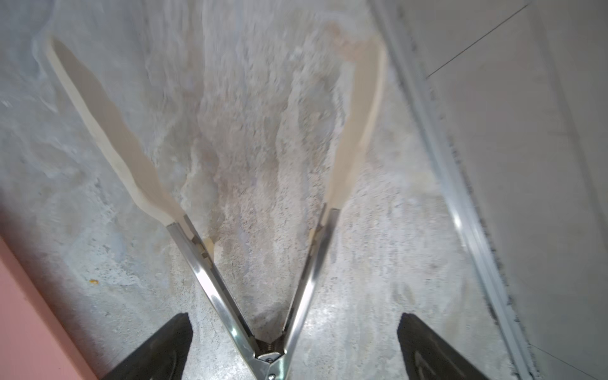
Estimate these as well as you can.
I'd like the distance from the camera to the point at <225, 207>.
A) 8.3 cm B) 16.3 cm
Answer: B
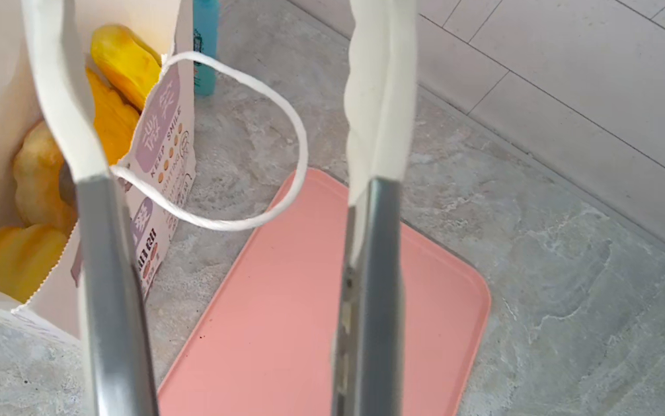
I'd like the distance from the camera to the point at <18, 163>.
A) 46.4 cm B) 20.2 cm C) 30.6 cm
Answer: C
